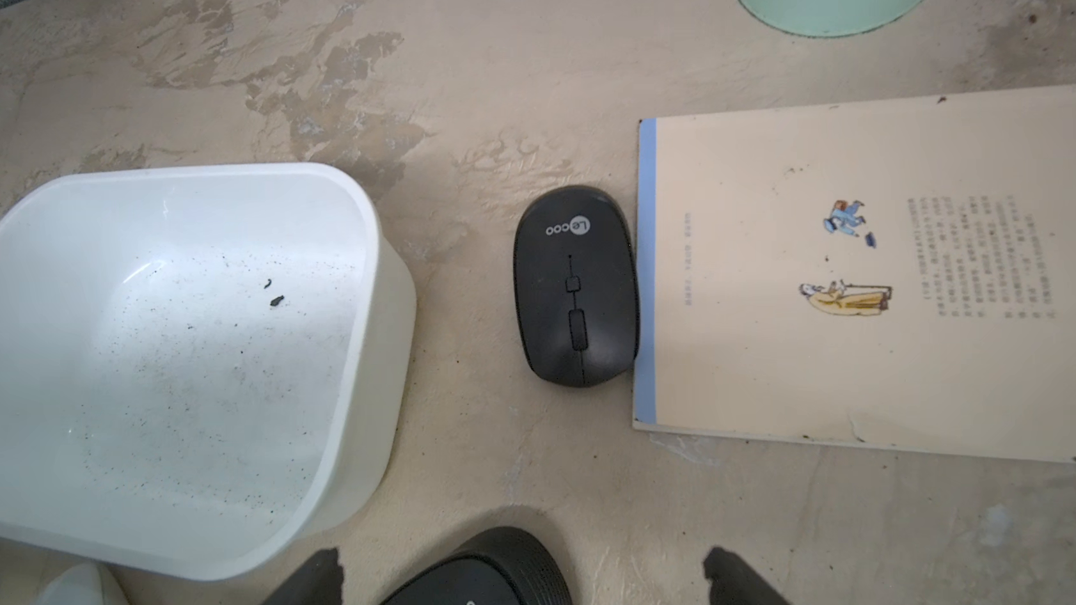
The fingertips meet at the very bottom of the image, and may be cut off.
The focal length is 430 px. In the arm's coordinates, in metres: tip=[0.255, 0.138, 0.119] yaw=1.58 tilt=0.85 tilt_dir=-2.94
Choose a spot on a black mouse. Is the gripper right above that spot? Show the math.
Black mouse: at (576, 278)
Spot straight below the gripper: (576, 548)
Gap right in the picture ≈ 0.007 m
Gap up in the picture ≈ 0.107 m
Picture right, in the arm's axes = (cos(yaw), sin(yaw)) = (cos(1.58), sin(1.58)) = (-0.009, 1.000)
Picture up, in the arm's axes = (-sin(yaw), cos(yaw)) = (-1.000, -0.009)
Move = gap right × picture right + gap up × picture up = 0.007 × (-0.009, 1.000) + 0.107 × (-1.000, -0.009) = (-0.107, 0.006) m
Goal = tip + move = (0.255, 0.138) + (-0.107, 0.006) = (0.148, 0.144) m
Length of the move = √((-0.107)² + 0.006²) = 0.107 m
Lined up (within 0.02 m)? 0.107 ≥ 0.02, so no
